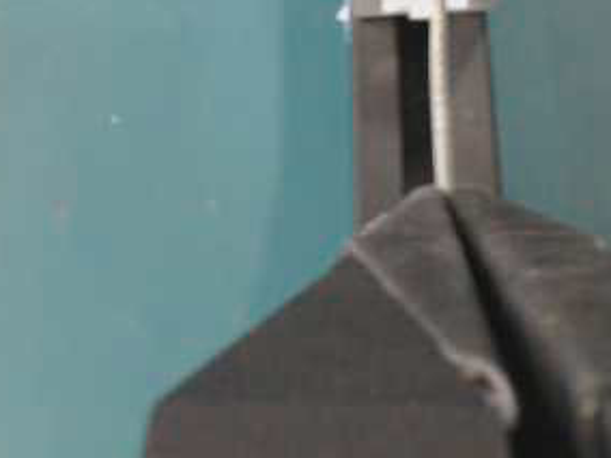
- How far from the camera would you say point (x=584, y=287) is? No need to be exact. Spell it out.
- one hundred ten millimetres
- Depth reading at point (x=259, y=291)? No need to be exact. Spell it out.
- two hundred twenty-three millimetres
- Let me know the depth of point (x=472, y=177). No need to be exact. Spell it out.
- one hundred ninety-two millimetres
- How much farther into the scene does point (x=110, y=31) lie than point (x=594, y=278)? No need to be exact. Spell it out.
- one hundred thirty-seven millimetres
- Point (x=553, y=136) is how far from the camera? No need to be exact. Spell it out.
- two hundred thirty-two millimetres
